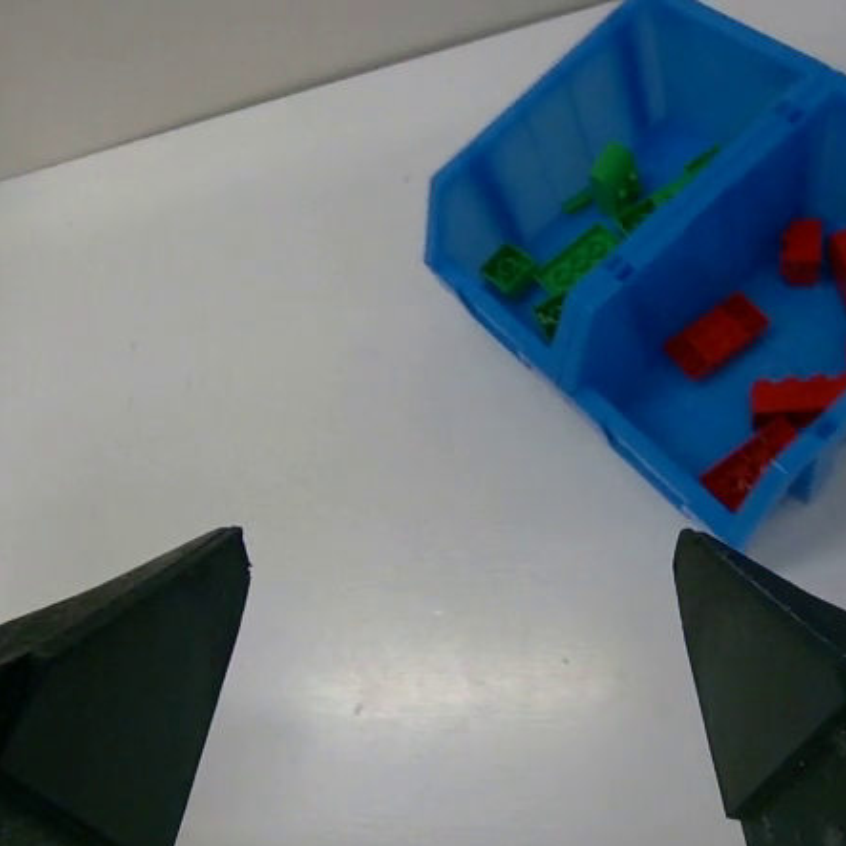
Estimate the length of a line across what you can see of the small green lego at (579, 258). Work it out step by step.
True span: about 6.4 cm
Opposite edges: (543, 288), (610, 233)
Apparent span = sqrt((610 - 543)^2 + (288 - 233)^2) = 87 px
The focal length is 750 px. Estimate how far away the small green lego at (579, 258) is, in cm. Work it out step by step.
Depth = focal length * true span / apparent span = 750 * 6.4 / 87 = 55.2 cm
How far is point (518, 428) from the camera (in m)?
0.54
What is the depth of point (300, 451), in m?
0.59
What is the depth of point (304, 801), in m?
0.49
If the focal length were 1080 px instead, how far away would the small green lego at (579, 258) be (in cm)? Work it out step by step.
Depth = focal length * true span / apparent span = 1080 * 6.4 / 87 = 79.4 cm
